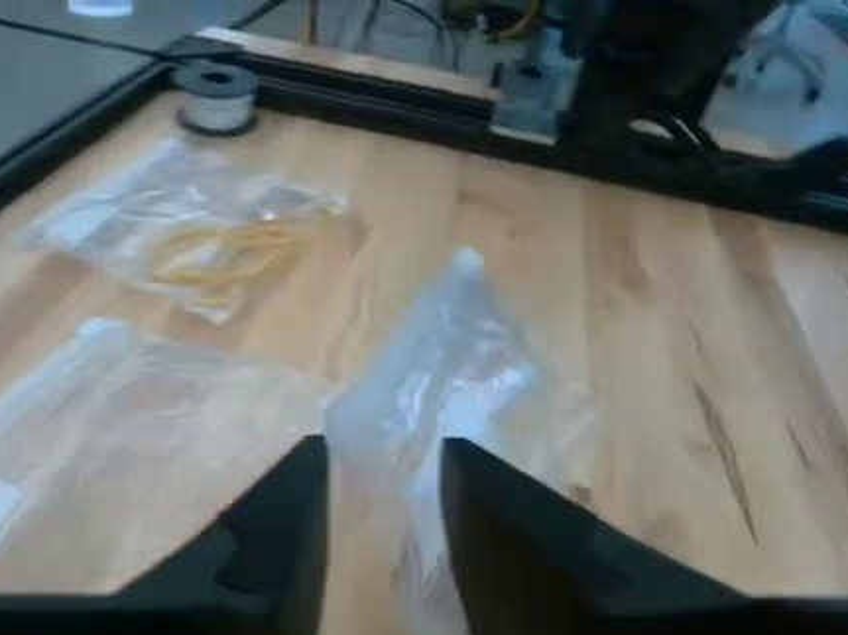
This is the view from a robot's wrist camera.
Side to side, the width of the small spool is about 5.3cm.
